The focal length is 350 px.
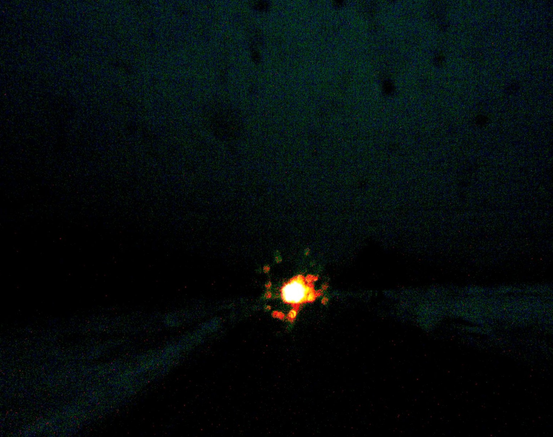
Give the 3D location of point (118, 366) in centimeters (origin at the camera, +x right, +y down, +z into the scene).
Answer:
(-460, 425, 971)

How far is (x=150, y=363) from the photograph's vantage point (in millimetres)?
9664

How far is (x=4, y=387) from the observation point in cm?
810

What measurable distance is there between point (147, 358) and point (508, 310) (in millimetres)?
19505

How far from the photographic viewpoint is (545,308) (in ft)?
62.1

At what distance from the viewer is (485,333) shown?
37.8ft

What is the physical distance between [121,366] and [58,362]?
3.27 metres

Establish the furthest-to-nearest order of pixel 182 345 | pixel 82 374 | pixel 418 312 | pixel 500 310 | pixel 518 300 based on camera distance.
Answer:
pixel 518 300, pixel 418 312, pixel 500 310, pixel 182 345, pixel 82 374

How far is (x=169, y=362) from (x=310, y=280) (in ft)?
173

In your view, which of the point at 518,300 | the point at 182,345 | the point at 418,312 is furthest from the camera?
the point at 518,300

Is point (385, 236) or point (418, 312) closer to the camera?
point (418, 312)

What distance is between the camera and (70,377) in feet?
29.1

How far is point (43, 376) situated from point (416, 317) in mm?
17569

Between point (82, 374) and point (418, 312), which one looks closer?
point (82, 374)

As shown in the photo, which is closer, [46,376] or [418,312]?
[46,376]

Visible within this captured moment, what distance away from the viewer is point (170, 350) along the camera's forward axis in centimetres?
1131

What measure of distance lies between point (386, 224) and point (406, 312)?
8.97 metres

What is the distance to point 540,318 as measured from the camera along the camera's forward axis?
1464cm

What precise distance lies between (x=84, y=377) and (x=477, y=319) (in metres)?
16.4

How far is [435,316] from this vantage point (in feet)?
61.5

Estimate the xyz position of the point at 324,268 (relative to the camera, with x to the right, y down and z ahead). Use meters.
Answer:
(8.46, 8.75, 60.79)

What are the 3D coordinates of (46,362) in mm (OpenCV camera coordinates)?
(-7892, 4891, 11569)

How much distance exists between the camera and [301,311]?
24317 millimetres
